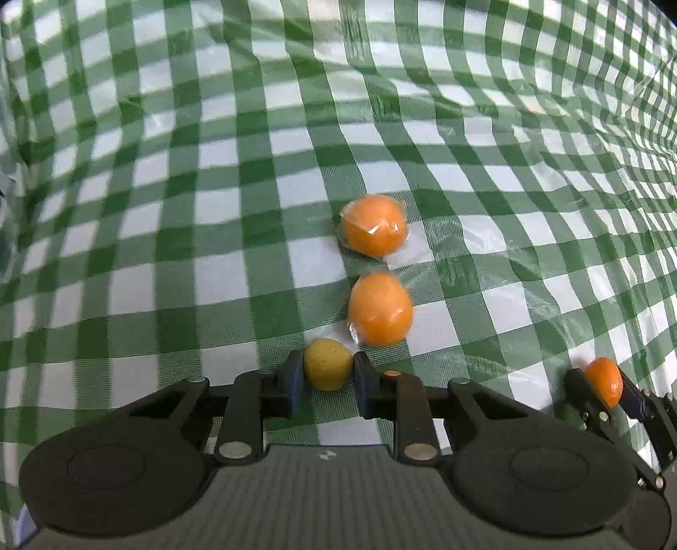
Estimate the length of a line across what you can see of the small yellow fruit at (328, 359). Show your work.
Actual size ≈ 2.5 cm
Edges: (328, 338), (328, 391)
Size in the image = 391 − 338 = 53 px
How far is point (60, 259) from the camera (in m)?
0.18
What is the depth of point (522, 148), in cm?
25.5
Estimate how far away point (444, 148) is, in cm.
24.7
